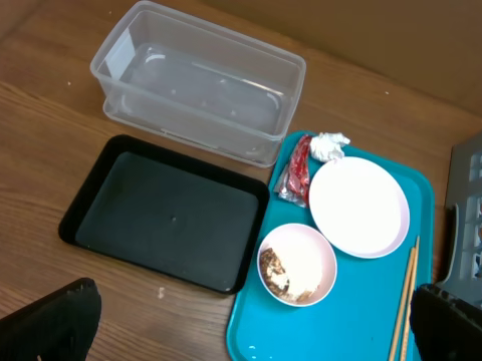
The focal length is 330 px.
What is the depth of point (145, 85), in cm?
60.6
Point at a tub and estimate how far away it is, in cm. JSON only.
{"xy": [198, 80], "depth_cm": 63.3}
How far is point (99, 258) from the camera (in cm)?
47.3
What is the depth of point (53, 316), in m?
0.07
